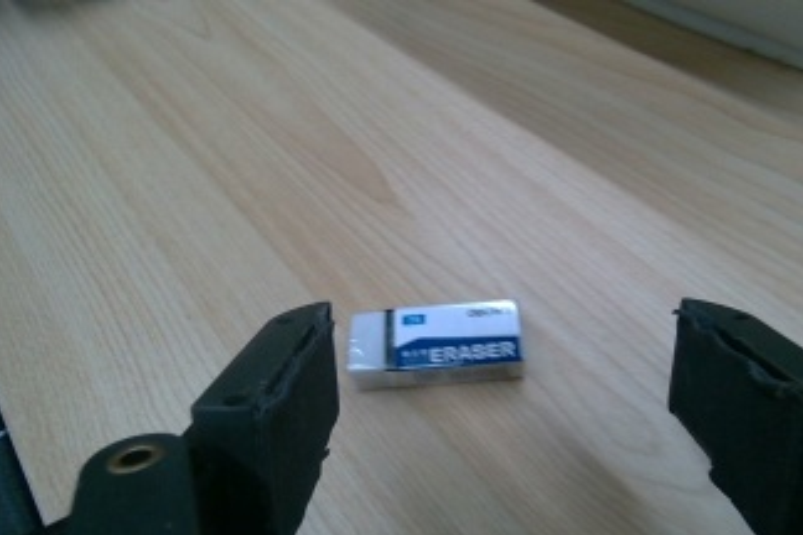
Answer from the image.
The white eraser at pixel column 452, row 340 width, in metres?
I'd say 0.019 m.
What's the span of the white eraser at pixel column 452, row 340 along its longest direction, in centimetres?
I'd guess 4.2 cm.
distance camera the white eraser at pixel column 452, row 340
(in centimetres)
About 13.4 cm.
